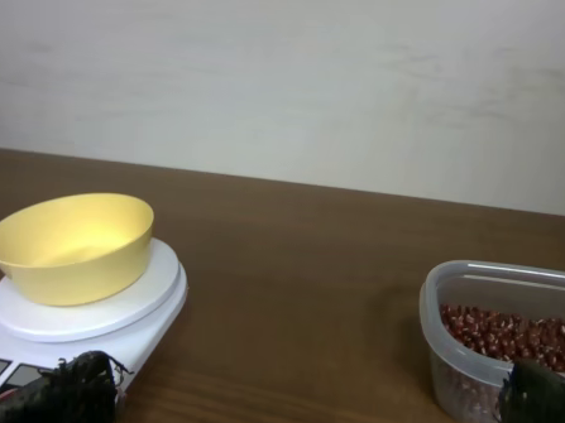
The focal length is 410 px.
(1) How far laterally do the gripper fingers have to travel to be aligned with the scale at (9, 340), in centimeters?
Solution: Left: 22 cm
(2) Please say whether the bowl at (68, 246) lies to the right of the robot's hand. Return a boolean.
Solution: False
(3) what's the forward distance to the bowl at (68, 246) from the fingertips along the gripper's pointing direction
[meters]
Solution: 0.26 m
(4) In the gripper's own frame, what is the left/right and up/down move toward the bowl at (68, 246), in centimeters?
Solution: Left: 22 cm / down: 10 cm
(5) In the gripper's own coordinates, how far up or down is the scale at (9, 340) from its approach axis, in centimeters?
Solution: Down: 13 cm
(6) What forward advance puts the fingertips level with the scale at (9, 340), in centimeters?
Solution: 16 cm
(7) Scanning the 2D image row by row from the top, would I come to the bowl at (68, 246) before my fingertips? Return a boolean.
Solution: True
